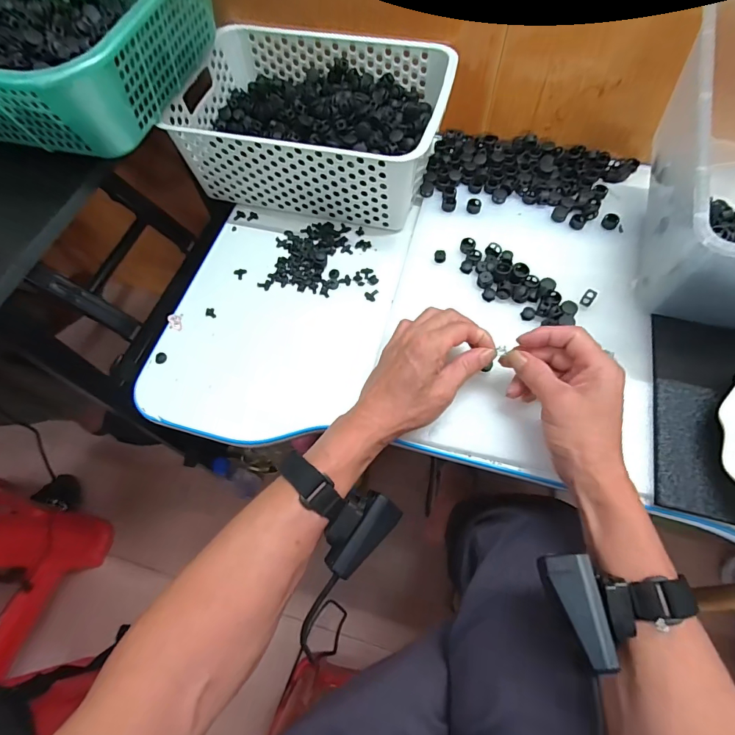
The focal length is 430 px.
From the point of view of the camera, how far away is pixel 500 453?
0.40 m

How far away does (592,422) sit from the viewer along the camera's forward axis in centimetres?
32.6

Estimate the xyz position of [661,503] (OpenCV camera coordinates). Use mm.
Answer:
(249, 115, 361)

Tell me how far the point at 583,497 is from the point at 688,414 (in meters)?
0.15

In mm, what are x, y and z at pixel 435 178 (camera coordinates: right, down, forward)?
(85, -235, 533)

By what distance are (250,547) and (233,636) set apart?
55mm

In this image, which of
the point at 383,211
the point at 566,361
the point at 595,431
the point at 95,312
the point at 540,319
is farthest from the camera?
the point at 95,312

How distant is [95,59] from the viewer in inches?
14.02

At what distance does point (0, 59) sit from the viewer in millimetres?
388

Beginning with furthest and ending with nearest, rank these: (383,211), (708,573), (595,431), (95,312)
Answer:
1. (708,573)
2. (95,312)
3. (383,211)
4. (595,431)

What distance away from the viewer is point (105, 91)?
377 mm

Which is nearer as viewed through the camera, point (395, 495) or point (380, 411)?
point (380, 411)

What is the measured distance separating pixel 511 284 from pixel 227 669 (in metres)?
0.42

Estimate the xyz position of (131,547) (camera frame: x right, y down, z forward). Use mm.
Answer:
(-562, 428, 1016)

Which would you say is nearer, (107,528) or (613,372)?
(613,372)

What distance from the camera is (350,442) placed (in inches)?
13.83

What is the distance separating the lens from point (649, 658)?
27.5 cm

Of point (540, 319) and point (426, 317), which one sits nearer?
point (426, 317)

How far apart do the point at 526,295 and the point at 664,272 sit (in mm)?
121

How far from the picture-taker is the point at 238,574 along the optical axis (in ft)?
0.98

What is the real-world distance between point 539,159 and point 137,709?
0.65 m

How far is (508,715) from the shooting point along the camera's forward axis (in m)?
0.33

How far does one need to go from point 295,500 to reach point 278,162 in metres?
0.36
